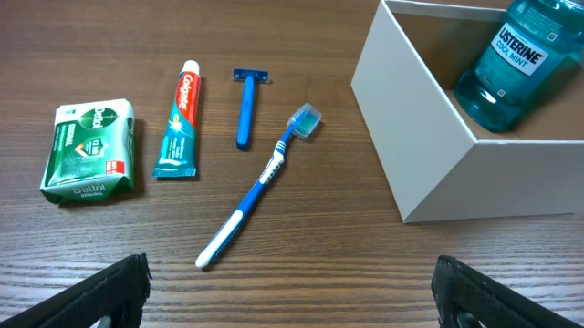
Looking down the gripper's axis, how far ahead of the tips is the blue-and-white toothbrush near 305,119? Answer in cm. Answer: Approx. 21.9 cm
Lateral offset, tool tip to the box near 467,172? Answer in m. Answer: Right 0.117 m
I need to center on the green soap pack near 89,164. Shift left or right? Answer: Left
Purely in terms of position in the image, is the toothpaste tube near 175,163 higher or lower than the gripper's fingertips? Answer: Higher
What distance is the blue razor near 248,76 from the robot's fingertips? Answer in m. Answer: Approx. 0.267 m
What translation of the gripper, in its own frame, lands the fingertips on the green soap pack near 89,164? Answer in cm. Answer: Left 14.9 cm; down 2.3 cm; forward 12.2 cm
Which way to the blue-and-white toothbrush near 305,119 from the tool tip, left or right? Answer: Right
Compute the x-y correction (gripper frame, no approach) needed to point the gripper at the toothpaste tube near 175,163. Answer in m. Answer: Left 0.098 m; down 0.035 m
